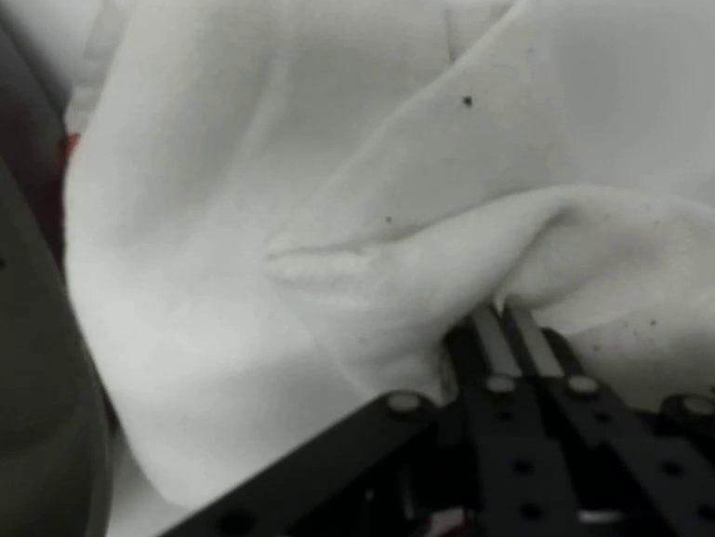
### Pixel (590, 388) or pixel (403, 7): which one is nearer the camera?
Pixel (590, 388).

### Can you tell how far pixel (168, 261) is from the camera?
17.2 centimeters.

### which one closer to camera, pixel (499, 169) or pixel (199, 532)?
Pixel (199, 532).

### How far does the camera sit from pixel (472, 28)?
15.9 centimeters.

### how about pixel (700, 370), is it farther than 6.7 centimeters from the camera
Write 1 for yes and 0 for no.
1

### Pixel (499, 169) from pixel (199, 532), distance?
11.0 centimeters.

